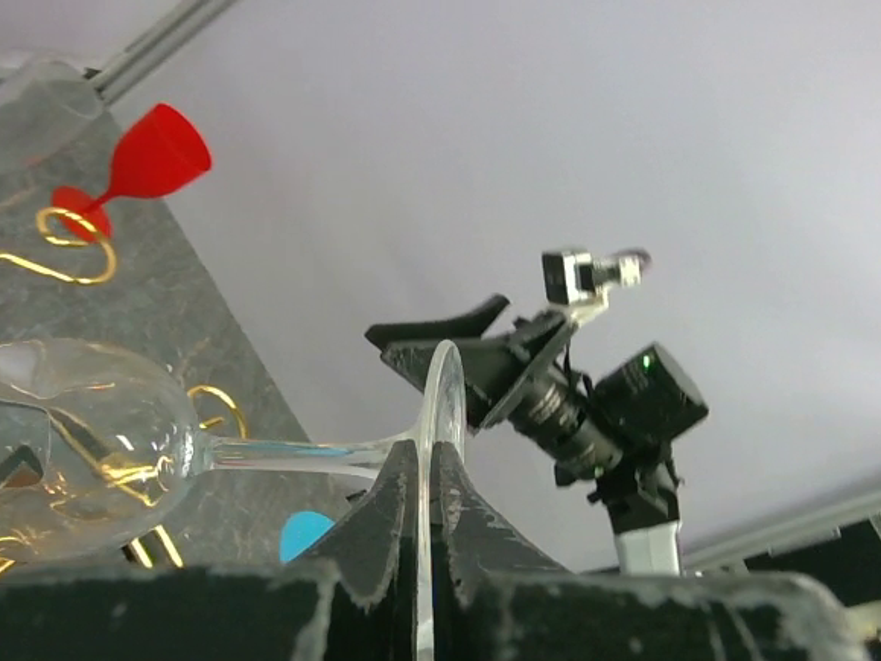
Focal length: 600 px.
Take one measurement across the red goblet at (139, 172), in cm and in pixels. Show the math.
Real size ≈ 17.2 cm
Endpoints: (85, 218), (194, 127)
Apparent size = √((194 - 85)² + (218 - 127)²) = 142 px
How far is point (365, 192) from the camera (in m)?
0.847
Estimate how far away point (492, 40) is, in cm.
76.0
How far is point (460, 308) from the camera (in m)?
0.866
